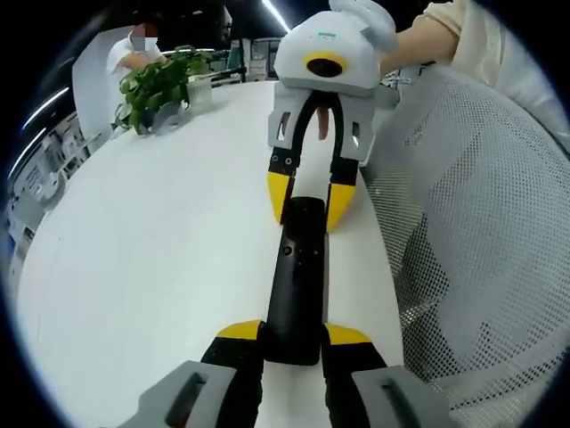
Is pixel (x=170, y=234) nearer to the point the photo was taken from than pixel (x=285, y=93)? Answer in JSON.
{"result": false}
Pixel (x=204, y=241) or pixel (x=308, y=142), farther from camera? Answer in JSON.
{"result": "pixel (x=308, y=142)"}
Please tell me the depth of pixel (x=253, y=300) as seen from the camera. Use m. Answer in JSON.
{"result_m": 0.136}
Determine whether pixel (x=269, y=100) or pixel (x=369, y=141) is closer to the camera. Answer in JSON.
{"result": "pixel (x=369, y=141)"}
